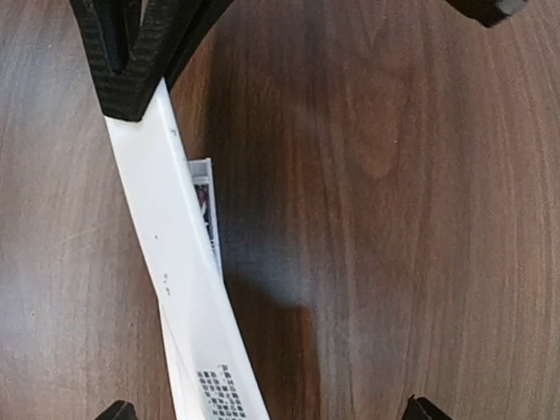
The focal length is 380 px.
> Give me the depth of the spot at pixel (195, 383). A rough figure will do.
Approximately 5 inches.
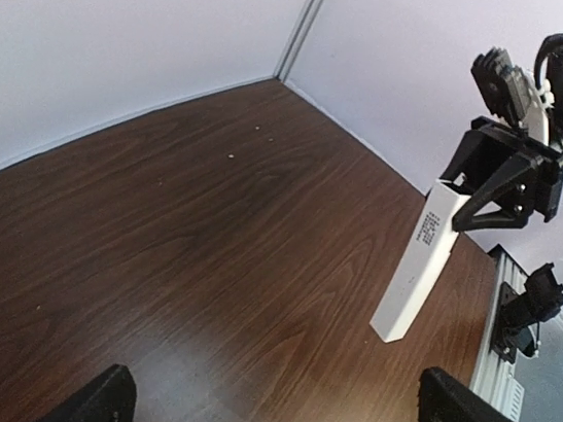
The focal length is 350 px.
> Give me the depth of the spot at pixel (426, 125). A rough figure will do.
Approximately 29 inches.
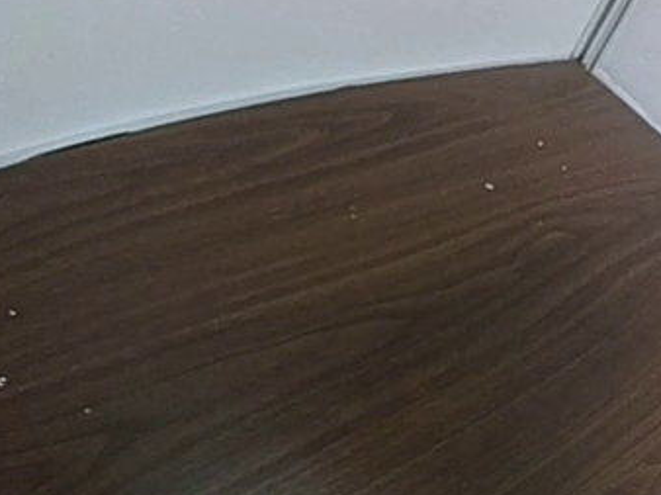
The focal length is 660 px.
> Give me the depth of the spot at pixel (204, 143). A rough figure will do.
Approximately 20 inches.
